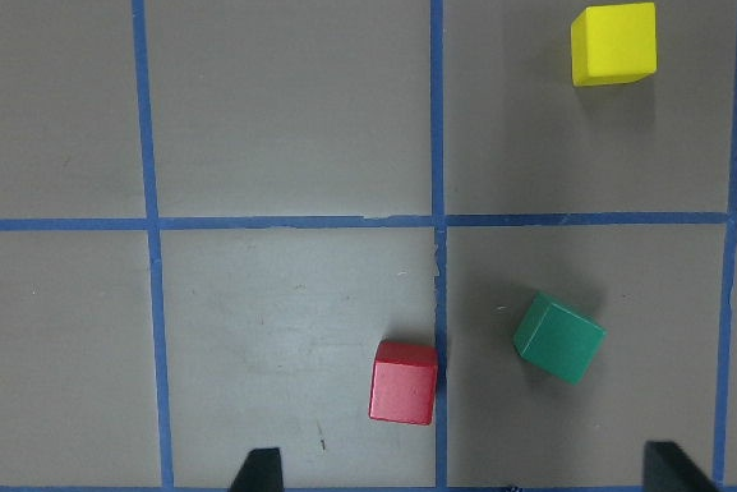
Operator: Suppose a hand presses on the camera-view right side of the yellow block located at (615, 35) and shoves it sideways; will the yellow block located at (615, 35) go toward the gripper or away from the gripper? Format: JSON
Robot: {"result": "toward the gripper"}
Operator: Tapping the yellow block located at (615, 35) on its right edge sends it which way, toward the centre or away from the centre of the image? Format: JSON
Robot: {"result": "toward the centre"}
Operator: If the picture were flipped upside down, would the yellow block located at (615, 35) be below the red block located at (404, 373)? Format: JSON
Robot: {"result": "yes"}
Operator: If this photo were flipped top-to-bottom, would the green block located at (557, 339) appear to the left or right of the red block located at (404, 373)? Format: JSON
Robot: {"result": "right"}
Operator: Treating the image as a 2D array with row 0 at the bottom, is the yellow block located at (615, 35) in a higher-numbered row than the green block located at (557, 339)? Format: JSON
Robot: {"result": "yes"}
Operator: In the camera image, is it false that the green block located at (557, 339) isn't on the red block located at (404, 373)'s right? Format: JSON
Robot: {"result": "yes"}
